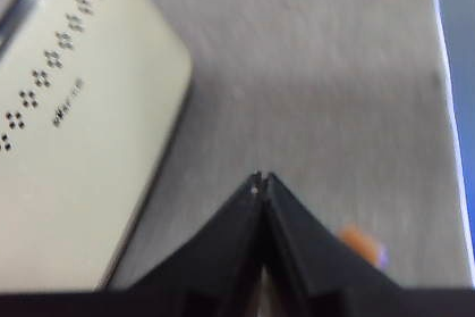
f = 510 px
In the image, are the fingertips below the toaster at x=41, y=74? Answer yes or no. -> Yes
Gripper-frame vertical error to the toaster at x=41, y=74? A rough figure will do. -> 2 centimetres down
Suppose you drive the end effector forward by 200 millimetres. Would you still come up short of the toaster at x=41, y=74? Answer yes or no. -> No
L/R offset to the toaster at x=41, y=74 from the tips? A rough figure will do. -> 12 centimetres to the left
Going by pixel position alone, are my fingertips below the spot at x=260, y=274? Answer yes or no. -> No
